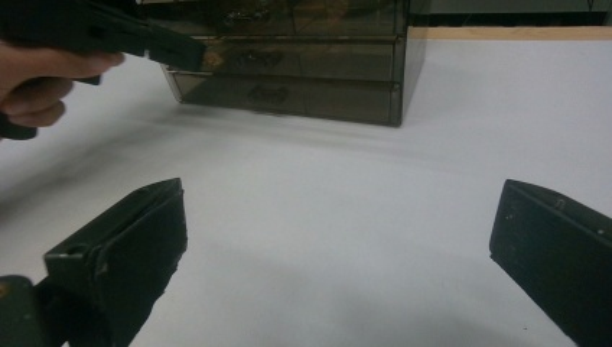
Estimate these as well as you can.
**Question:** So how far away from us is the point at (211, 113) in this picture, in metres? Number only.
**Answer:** 0.308

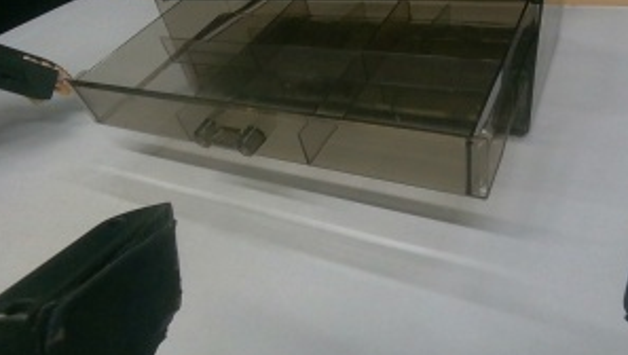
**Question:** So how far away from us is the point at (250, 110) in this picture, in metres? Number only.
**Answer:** 0.202

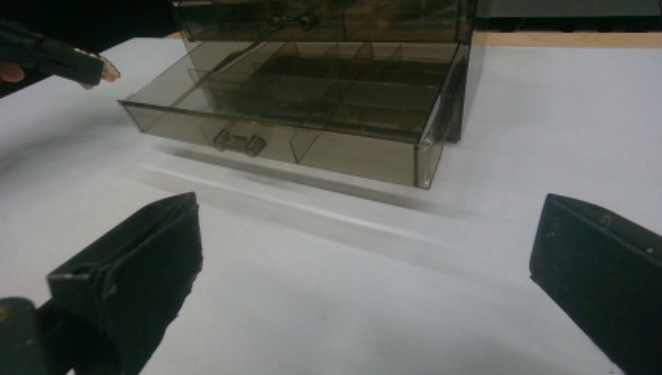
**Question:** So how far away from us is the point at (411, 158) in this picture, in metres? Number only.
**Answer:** 0.166

